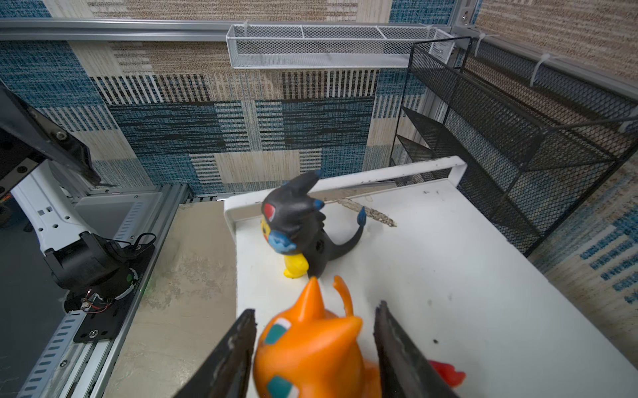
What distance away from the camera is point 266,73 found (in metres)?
0.544

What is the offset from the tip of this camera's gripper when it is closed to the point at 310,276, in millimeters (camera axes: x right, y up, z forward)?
(-2, 6, 39)

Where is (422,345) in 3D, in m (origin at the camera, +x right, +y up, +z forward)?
(0.058, -0.075, 0.121)

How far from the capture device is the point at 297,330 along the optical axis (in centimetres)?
6.9

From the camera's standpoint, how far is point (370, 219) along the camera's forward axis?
18.2cm

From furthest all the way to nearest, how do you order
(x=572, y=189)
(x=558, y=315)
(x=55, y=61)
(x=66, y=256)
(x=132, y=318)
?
(x=55, y=61) → (x=132, y=318) → (x=66, y=256) → (x=572, y=189) → (x=558, y=315)

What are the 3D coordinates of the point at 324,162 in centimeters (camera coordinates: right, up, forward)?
(3.0, 10.2, 73.0)

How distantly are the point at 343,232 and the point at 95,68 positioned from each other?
2.194 feet

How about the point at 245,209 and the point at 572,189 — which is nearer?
the point at 245,209

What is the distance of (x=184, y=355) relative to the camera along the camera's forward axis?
0.404 metres

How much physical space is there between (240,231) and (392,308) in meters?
0.117

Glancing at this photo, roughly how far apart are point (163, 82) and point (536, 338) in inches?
27.93

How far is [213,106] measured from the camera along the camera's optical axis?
58.1cm

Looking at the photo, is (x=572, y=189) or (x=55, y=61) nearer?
(x=572, y=189)

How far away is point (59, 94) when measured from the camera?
0.521 metres

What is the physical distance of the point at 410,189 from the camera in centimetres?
20.6

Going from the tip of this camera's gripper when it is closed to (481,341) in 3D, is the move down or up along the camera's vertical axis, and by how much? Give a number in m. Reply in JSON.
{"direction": "down", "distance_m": 0.024}

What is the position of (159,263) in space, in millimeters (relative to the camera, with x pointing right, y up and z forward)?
(-369, -150, 530)

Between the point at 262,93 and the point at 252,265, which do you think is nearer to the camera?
the point at 252,265

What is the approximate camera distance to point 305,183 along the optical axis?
119 mm

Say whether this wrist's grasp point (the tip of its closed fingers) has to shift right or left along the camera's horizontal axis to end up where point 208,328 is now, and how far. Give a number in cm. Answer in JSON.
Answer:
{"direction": "left", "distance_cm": 20.6}

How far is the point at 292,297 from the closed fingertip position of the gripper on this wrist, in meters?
0.047

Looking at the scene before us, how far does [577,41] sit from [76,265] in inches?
32.51

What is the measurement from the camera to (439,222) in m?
0.179

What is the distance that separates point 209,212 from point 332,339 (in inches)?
25.81

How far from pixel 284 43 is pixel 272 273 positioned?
47.7 cm

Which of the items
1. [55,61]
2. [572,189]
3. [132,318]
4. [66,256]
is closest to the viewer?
[572,189]
